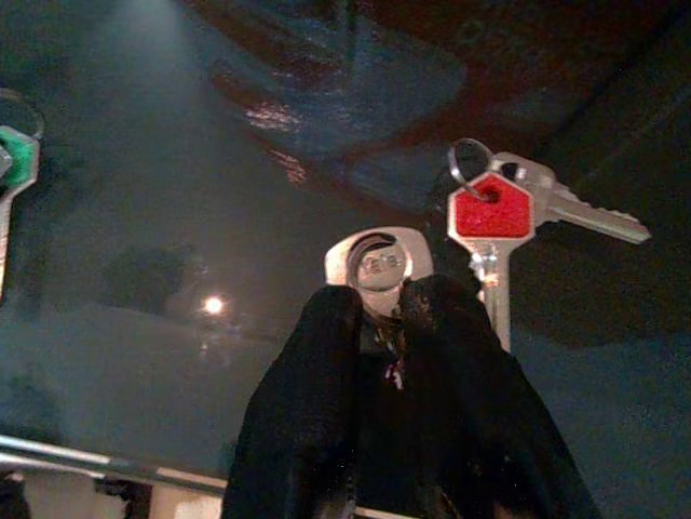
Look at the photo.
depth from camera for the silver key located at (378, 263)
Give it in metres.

Roughly 0.113 metres from the viewpoint.

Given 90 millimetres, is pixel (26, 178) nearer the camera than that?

No

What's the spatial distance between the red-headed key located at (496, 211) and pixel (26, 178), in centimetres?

12.6 centimetres

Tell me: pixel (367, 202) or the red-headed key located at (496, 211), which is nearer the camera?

The red-headed key located at (496, 211), by the look of it.

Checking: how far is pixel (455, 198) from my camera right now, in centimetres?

Depth: 11.0 centimetres.

